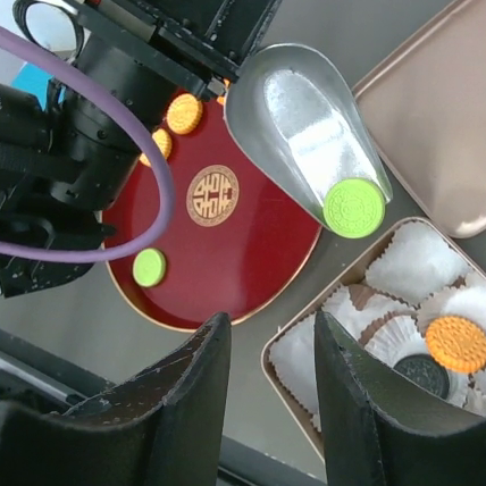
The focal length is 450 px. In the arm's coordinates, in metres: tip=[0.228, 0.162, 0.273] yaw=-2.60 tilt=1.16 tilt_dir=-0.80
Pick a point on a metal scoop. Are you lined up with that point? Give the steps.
Metal scoop: pixel (300, 126)
Where the gripper would land if it went straight down: (410, 347)
Gap right in the image ≈ -0.043 m
Gap up in the image ≈ 0.145 m
Image right, in the arm's axes = (cos(yaw), sin(yaw)) = (cos(-2.60), sin(-2.60)) = (-0.857, -0.516)
Image up, in the arm's axes = (-sin(yaw), cos(yaw)) = (0.516, -0.857)
Move = gap right × image right + gap up × image up = -0.043 × (-0.857, -0.516) + 0.145 × (0.516, -0.857) = (0.112, -0.102) m
Target = tip + move = (0.228, 0.162) + (0.112, -0.102) = (0.340, 0.060) m
Length of the move = √(0.112² + (-0.102)²) = 0.151 m
Lined up (within 0.02 m)? 0.151 ≥ 0.02, so no
